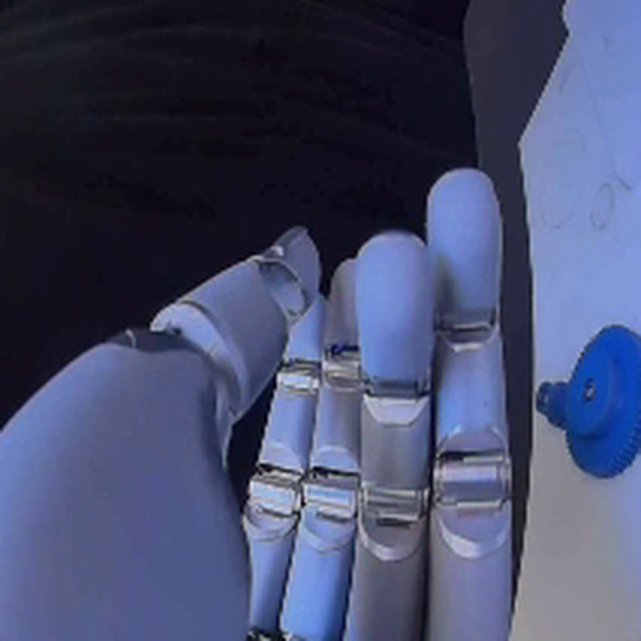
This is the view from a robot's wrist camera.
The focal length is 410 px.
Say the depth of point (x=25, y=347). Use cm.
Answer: About 58.6 cm.
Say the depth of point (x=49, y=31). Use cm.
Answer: About 105.0 cm.
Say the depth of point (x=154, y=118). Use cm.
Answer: About 83.9 cm.
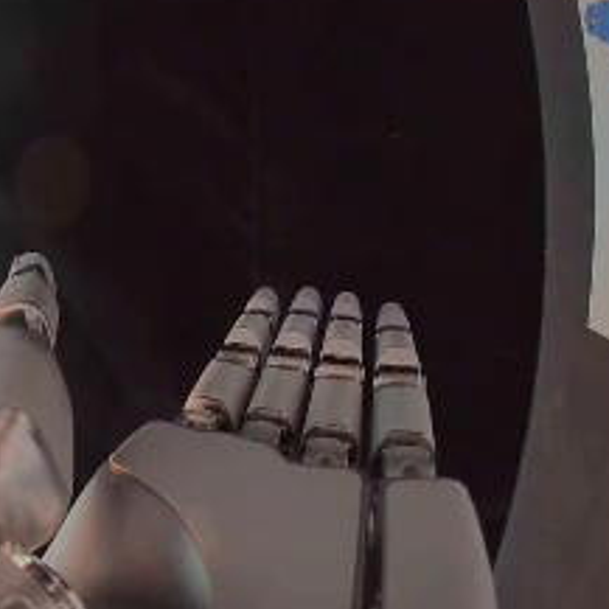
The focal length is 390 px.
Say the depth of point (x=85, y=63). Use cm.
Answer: About 59.4 cm.
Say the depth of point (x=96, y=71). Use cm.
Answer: About 59.5 cm.
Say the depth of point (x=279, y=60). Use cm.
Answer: About 55.7 cm.
